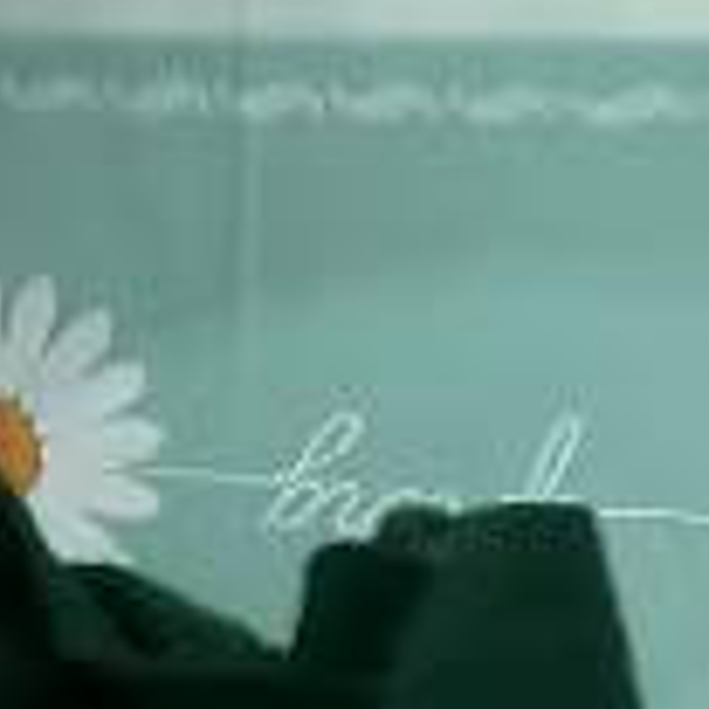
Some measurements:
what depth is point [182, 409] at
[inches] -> 19.0
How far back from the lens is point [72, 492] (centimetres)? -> 49.1
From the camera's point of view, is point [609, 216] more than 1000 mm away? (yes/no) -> No
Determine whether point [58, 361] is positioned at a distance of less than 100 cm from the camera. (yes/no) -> Yes
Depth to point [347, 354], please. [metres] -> 0.470
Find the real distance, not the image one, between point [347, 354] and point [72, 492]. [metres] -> 0.099
